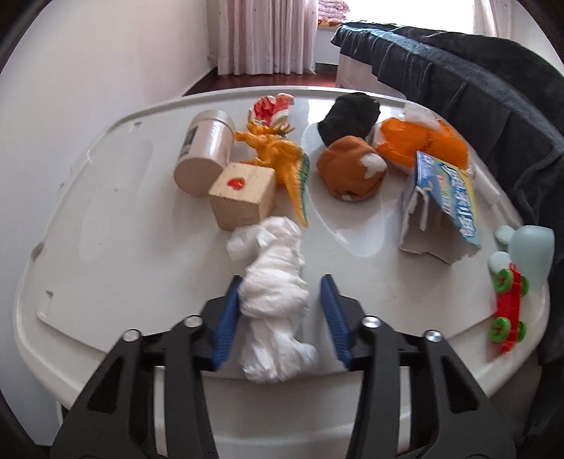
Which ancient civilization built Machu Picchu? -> The Inca
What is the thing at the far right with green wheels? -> It looks like a small red toy vehicle.
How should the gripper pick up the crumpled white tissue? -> Close the fingers gently around its middle and lift slowly, since thin paper can tear easily.
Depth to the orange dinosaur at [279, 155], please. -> Around 152 mm
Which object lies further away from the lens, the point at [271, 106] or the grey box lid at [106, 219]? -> The point at [271, 106]
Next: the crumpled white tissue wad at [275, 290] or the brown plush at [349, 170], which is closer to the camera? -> The crumpled white tissue wad
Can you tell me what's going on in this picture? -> A black two-fingered gripper is reaching toward a crumpled white tissue on a pale tabletop scattered with toys and other small items.
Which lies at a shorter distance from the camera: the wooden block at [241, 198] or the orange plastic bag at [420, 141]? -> The wooden block
